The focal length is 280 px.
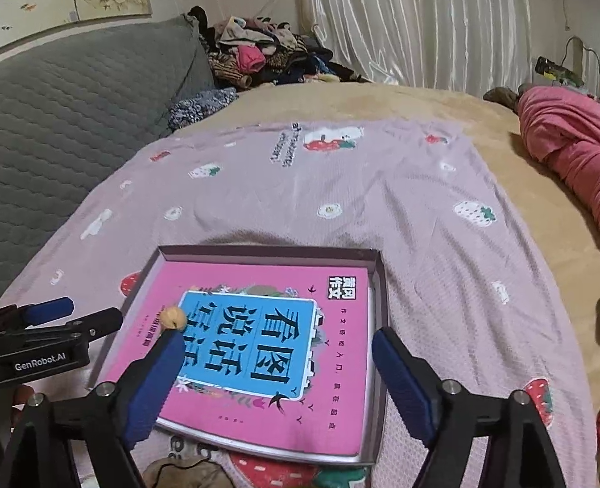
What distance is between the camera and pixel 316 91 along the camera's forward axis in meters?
1.110

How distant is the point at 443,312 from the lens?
0.869 feet

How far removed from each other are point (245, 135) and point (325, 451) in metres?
0.708

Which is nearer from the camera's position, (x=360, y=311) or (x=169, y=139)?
(x=360, y=311)

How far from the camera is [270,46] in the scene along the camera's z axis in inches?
55.00

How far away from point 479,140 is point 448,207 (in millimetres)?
428

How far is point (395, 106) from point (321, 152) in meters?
0.510

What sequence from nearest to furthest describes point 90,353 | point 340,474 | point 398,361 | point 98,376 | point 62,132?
point 398,361, point 340,474, point 98,376, point 90,353, point 62,132

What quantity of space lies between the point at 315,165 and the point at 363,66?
6.234 feet

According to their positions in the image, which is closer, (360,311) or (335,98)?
(360,311)

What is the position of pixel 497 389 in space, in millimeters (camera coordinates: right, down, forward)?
(196, 136, 187)

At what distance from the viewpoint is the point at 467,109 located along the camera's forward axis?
862 millimetres

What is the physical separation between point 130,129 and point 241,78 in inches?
31.62

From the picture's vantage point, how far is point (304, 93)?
1113 millimetres

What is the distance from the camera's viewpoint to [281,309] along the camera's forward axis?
0.973ft

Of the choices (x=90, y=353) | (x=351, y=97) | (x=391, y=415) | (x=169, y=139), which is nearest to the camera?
(x=391, y=415)

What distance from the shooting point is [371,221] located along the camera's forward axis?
0.373 metres

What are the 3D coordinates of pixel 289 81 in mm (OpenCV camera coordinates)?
(-48, -974, 1430)

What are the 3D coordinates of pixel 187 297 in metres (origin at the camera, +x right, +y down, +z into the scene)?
(-0.142, 0.067, 0.322)

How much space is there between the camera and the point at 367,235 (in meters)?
0.356

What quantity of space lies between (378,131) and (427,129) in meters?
0.147

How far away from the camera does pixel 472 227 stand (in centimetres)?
34.9

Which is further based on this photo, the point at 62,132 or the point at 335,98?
the point at 335,98
